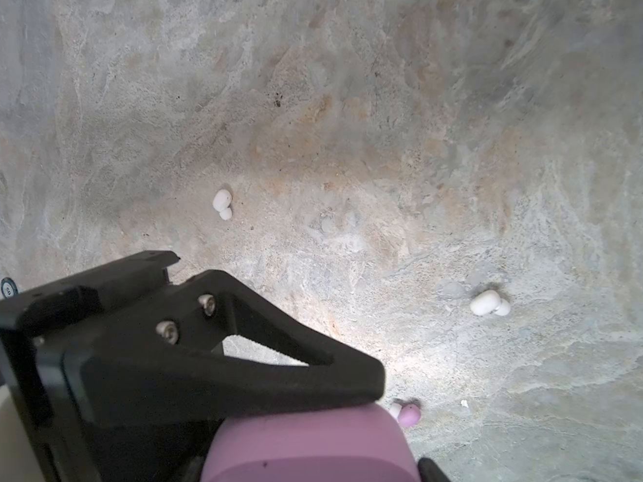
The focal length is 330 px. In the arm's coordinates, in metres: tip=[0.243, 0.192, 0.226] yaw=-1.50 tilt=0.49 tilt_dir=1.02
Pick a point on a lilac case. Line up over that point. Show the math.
Lilac case: at (297, 460)
Going straight down, the gripper lands at: (307, 472)
Error right in the image ≈ 0.004 m
Error up in the image ≈ 0.016 m
Image right, in the arm's axes = (cos(yaw), sin(yaw)) = (cos(-1.50), sin(-1.50)) = (0.071, -0.997)
Image up, in the arm's axes = (-sin(yaw), cos(yaw)) = (0.997, 0.071)
Move = error right × image right + error up × image up = 0.004 × (0.071, -0.997) + 0.016 × (0.997, 0.071) = (0.016, -0.003) m
New position = tip + move = (0.243, 0.192) + (0.016, -0.003) = (0.259, 0.189) m
Distance to move = √(0.016² + (-0.003)²) = 0.016 m
Lined up before moving (within 0.02 m)? 0.016 < 0.02, so yes
